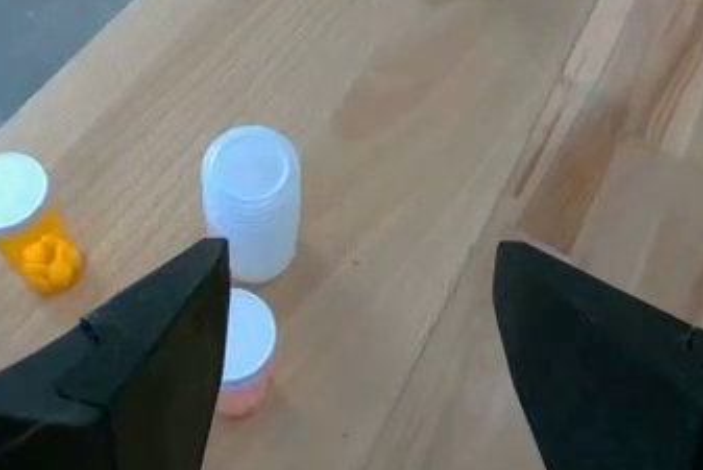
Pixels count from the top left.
### Which half, top or bottom, does the orange bottle seen at column 21, row 218 occupy after the frame is given a three-quarter turn anticlockwise?
Top.

### Sliding the pink bottle seen at column 243, row 354 straight sideways in the image until it meets the orange bottle seen at column 21, row 218, which direction would it travel: right or left?
Left.

### Cropping away the lower part of the picture bit by bit, which of the white bottle seen at column 249, row 199 or the pink bottle seen at column 243, row 354 is the last to remain?
The white bottle.

### If you read the image row by row starting at the bottom edge, which of the orange bottle seen at column 21, row 218 or the pink bottle seen at column 243, row 354 comes up first?
The pink bottle.

